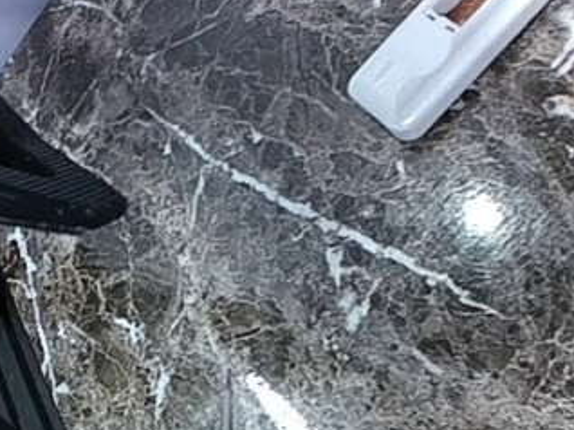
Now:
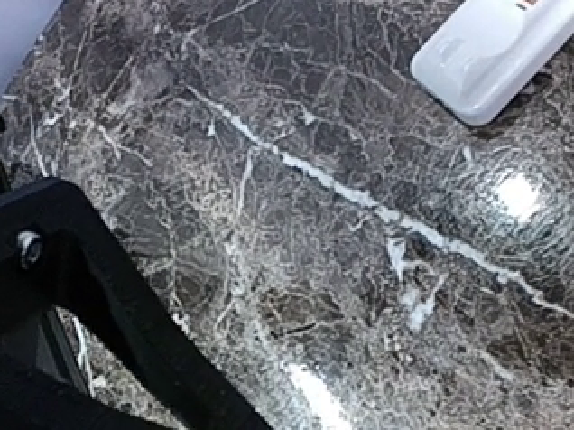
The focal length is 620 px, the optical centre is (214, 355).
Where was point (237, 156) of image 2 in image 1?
[190, 173]
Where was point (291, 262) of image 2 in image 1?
[238, 272]
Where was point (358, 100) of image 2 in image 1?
[301, 119]
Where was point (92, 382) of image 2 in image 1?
[55, 388]
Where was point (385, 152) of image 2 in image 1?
[325, 167]
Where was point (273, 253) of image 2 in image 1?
[222, 264]
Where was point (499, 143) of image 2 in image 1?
[429, 156]
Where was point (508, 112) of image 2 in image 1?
[438, 127]
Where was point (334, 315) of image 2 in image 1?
[278, 319]
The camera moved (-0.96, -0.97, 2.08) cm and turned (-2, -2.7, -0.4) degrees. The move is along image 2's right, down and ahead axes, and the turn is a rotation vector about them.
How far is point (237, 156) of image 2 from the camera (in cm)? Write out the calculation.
Match in image 1: (190, 173)
Lens distortion: too large to triangulate
Depth by eye ≈ 33.9 cm
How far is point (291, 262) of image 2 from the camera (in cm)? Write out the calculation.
Match in image 1: (238, 272)
Lens distortion: small
Without the rotation = (238, 272) rotated by (2, 2.7, 0.4) degrees = (268, 250)
Shift in x = 268 − 291 = -23 px
Pixels from centre = 268 − 214 = 54 px
Depth = (focal length × move right − pixels from centre × move ahead) ÷ shift = (620 × (-0.96) − 54 × 2.08) ÷ (-23) = (-595.2 − 112.32) ÷ (-23) = -707.52 ÷ (-23) = 30.8 cm
